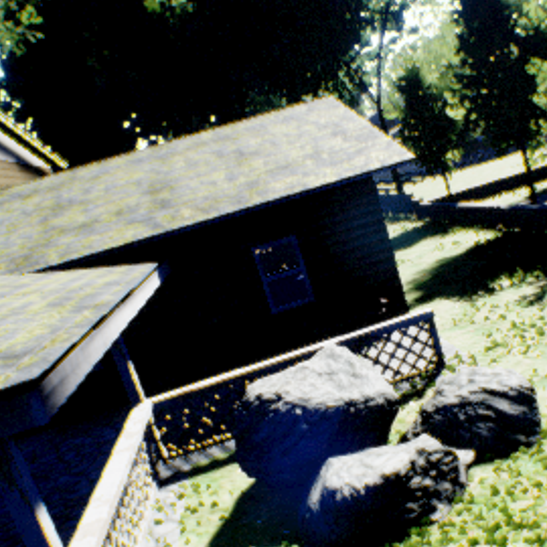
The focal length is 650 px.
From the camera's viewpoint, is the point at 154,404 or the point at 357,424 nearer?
the point at 357,424

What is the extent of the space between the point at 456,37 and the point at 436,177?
42855 millimetres

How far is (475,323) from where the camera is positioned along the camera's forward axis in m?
12.7

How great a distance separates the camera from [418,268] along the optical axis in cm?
2031

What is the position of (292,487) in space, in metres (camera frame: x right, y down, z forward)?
(0.27, 2.67, 7.86)

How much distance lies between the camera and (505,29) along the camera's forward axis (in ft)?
70.0

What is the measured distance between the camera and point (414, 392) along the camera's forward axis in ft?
33.4

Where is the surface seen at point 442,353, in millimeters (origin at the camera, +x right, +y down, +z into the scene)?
(2917, 1391, 10702)

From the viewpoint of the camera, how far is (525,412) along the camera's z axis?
7484 millimetres

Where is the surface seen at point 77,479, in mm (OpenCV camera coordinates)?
(-3272, 3562, 11275)

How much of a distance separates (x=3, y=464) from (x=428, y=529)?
3.99m

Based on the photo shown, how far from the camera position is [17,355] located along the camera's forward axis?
18.0 ft

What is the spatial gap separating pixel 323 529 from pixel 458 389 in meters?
2.79

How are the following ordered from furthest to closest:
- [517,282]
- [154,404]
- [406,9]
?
[406,9] > [517,282] > [154,404]

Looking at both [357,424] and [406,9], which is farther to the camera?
[406,9]

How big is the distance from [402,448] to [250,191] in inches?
313

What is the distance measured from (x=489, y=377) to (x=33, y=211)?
1254 cm

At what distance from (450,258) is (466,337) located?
28.4 feet

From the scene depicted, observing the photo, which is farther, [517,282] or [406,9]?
[406,9]

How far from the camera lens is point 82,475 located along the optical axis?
11408mm

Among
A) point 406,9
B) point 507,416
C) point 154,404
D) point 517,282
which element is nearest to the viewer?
point 507,416

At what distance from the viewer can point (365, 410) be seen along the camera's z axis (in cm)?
768

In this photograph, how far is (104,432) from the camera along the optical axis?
13.5m
